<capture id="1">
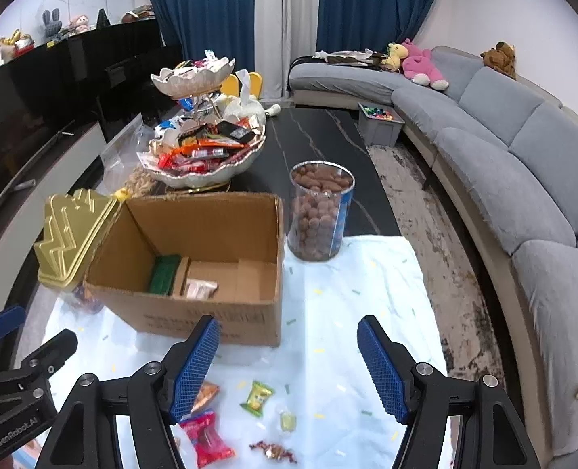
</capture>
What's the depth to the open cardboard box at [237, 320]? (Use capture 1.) 0.234 metres
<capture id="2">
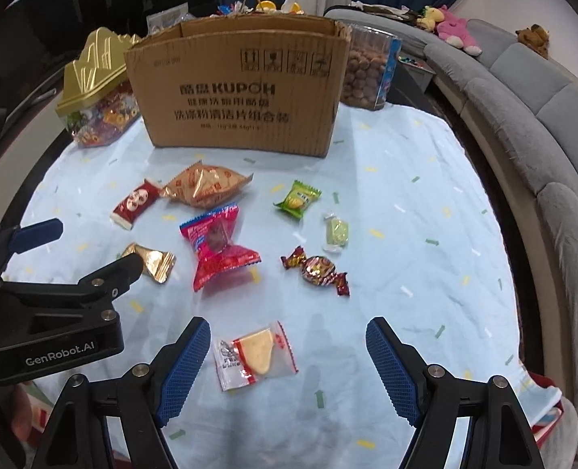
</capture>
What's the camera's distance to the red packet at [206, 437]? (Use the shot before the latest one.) 0.210 metres
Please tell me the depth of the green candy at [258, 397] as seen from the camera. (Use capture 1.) 0.262 metres
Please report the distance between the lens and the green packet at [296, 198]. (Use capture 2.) 0.232 metres
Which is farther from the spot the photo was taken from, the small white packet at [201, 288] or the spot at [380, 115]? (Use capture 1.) The spot at [380, 115]
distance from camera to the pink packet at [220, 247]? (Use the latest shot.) 0.185 metres
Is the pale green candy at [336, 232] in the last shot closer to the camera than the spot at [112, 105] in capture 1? Yes
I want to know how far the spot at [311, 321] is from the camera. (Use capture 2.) 0.186 metres
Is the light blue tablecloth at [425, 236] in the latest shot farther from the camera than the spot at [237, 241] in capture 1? No
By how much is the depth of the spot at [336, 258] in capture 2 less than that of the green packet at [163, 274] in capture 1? 0.156 metres
